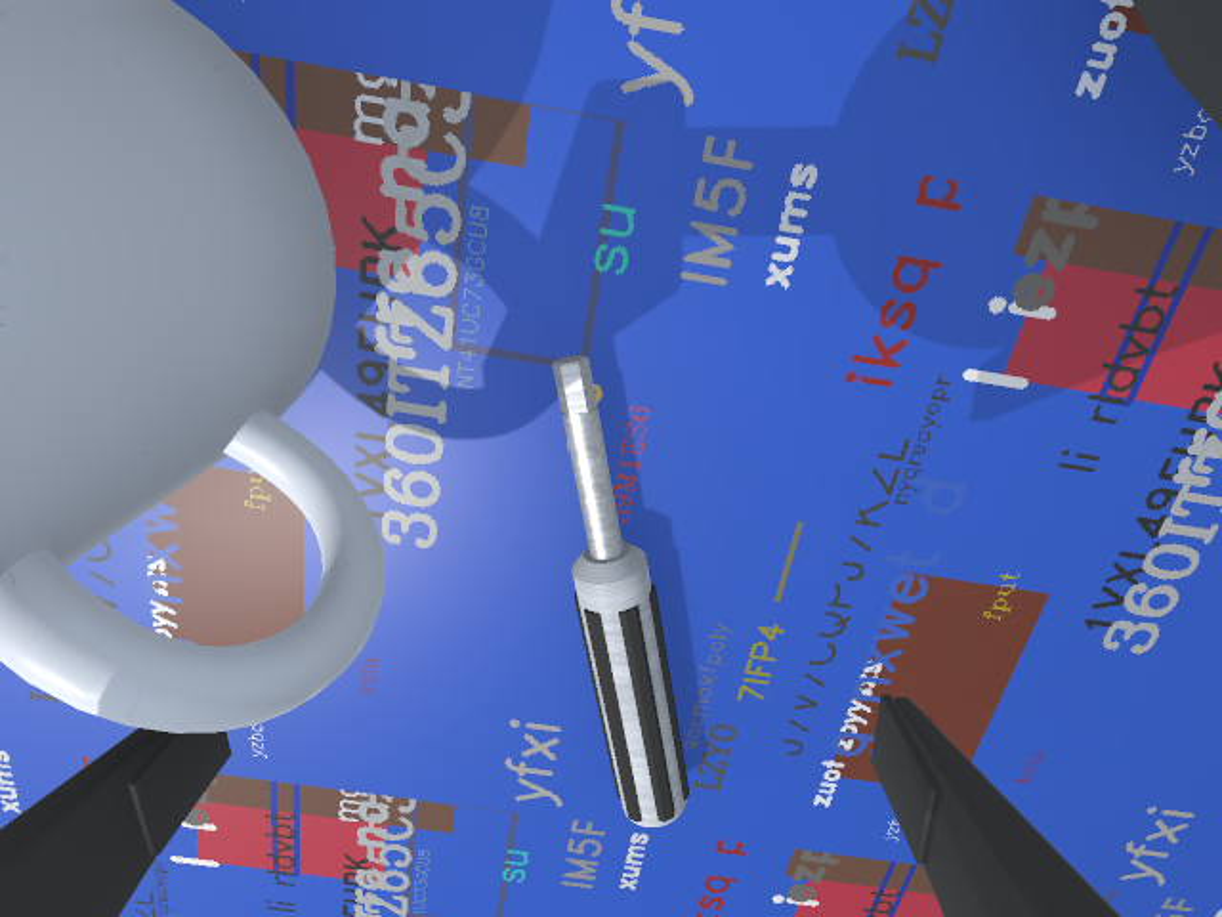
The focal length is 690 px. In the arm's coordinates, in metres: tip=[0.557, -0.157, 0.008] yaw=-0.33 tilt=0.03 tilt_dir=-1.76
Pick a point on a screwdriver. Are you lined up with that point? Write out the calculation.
Screwdriver: at (621, 625)
Going straight down, the gripper lands at: (575, 516)
Error right in the picture ≈ 0.011 m
Error up in the picture ≈ -0.016 m
Picture right, in the arm's axes = (cos(yaw), sin(yaw)) = (cos(-0.33), sin(-0.33)) = (0.946, -0.324)
Picture up, in the arm's axes = (-sin(yaw), cos(yaw)) = (0.324, 0.946)
Move = error right × picture right + error up × picture up = 0.011 × (0.946, -0.324) + (-0.016) × (0.324, 0.946) = (0.005, -0.019) m
Target = tip + move = (0.557, -0.157) + (0.005, -0.019) = (0.562, -0.176) m
Length of the move = √(0.005² + (-0.019)²) = 0.01965 m
Lined up (within 0.02 m)? 0.01965 < 0.02, so yes
